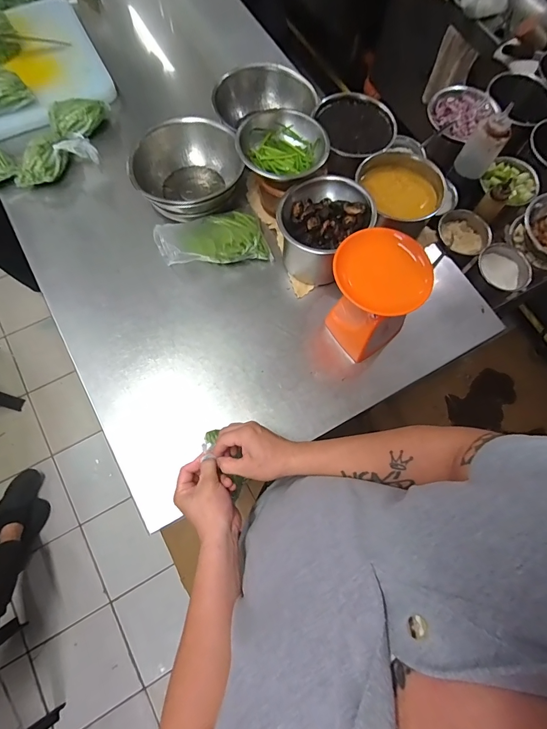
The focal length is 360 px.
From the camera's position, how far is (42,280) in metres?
0.751

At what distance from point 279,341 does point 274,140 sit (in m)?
0.403

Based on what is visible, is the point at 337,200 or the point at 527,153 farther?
the point at 527,153

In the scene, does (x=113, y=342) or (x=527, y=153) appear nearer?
(x=113, y=342)

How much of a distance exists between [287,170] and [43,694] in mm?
1713

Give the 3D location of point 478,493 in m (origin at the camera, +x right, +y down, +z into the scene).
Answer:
(0.153, 0.097, 0.259)

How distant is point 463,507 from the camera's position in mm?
249

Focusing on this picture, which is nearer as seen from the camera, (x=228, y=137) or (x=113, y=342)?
(x=113, y=342)

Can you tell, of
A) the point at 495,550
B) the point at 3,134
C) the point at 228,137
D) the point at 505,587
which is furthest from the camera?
the point at 3,134

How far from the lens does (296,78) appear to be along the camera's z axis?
83.1 cm

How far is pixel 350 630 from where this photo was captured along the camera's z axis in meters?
0.208

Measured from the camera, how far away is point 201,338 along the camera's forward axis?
0.707 metres

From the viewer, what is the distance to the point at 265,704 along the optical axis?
20.8 centimetres

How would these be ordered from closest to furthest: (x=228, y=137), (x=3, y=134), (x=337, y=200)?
(x=337, y=200), (x=228, y=137), (x=3, y=134)

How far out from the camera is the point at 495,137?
745 mm

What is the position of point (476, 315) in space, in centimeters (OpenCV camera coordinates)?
(41.9, -9.8, 74.5)

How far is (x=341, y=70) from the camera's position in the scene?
1983 mm

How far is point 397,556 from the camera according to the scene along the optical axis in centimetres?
24.0

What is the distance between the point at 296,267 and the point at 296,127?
264mm

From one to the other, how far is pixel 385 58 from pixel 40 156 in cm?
146.0

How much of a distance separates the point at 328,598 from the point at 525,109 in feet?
4.043

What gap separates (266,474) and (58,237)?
686 mm

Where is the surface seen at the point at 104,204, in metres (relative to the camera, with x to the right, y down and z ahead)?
(-0.369, -0.346, 0.814)
